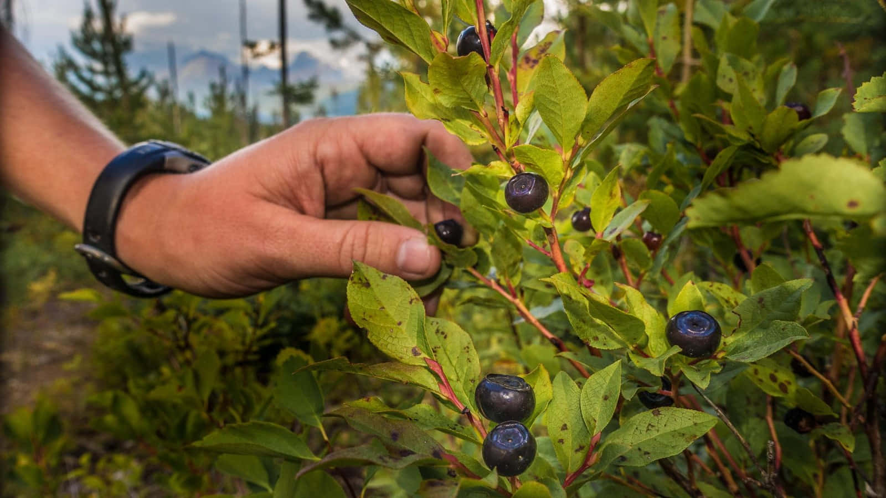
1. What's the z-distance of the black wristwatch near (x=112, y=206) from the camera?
about 24.6 cm
